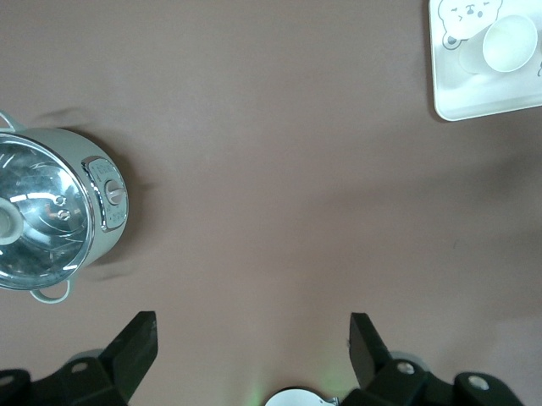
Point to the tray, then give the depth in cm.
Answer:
(483, 101), 56.4 cm

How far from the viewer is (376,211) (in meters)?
0.614

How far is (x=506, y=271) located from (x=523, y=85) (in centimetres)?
34.8

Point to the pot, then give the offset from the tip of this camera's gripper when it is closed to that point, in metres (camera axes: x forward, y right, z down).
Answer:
(52, 211), offset (0.370, -0.354, -0.054)

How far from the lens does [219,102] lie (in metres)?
0.570

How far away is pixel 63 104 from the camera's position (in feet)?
1.873

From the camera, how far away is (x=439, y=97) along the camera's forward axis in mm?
562

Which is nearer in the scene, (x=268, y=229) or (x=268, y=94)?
(x=268, y=94)

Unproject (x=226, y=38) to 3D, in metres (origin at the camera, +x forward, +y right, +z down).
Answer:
(0.545, -0.079, -0.281)

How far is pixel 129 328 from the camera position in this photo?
13.4cm

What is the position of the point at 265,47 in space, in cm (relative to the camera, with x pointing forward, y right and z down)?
(54.9, -1.4, -26.7)

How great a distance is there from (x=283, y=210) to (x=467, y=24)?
438 mm

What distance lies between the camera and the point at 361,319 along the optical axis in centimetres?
14.1

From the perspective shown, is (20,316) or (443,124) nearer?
(443,124)

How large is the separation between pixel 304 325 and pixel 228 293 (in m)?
0.170

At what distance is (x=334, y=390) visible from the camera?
70.8 centimetres

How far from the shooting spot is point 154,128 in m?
0.581

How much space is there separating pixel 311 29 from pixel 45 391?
1.900 ft

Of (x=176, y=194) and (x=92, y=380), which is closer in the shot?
(x=92, y=380)
